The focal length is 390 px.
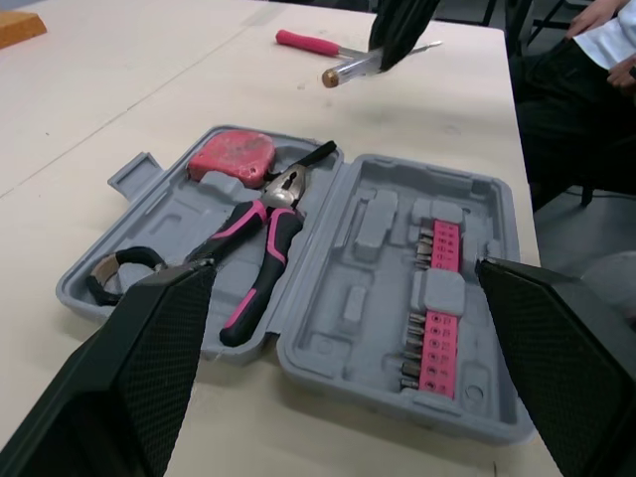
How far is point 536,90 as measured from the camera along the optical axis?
94.0 cm

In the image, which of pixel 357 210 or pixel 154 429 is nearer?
pixel 154 429

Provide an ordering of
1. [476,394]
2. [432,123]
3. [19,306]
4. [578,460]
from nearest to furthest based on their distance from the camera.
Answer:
[578,460]
[476,394]
[19,306]
[432,123]

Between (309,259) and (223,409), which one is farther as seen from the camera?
(309,259)

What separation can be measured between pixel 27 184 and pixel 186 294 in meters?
0.321

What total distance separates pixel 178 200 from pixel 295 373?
16.1 centimetres

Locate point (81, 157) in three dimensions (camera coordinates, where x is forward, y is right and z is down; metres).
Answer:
(0.343, -0.210, -0.075)

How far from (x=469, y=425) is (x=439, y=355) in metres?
0.035

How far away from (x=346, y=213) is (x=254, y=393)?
0.130m

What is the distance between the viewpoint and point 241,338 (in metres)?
0.201

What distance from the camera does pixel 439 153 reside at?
0.352 meters

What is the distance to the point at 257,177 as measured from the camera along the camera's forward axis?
294 mm

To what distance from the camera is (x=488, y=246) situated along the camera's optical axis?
250 mm

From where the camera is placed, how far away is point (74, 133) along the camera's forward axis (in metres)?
0.372

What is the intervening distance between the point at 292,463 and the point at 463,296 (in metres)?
0.121

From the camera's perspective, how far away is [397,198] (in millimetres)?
280

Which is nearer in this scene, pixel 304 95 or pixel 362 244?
pixel 362 244

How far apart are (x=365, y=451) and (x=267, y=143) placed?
0.766ft

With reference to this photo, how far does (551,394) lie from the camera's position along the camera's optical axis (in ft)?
0.237

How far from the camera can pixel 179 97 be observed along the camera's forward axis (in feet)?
1.403

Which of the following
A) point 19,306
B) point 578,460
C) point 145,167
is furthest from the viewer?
point 145,167

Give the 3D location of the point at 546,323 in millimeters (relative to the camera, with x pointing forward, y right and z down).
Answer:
(72, 42, 15)

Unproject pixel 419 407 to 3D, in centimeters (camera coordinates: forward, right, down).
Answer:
(17.1, 4.4, 7.3)
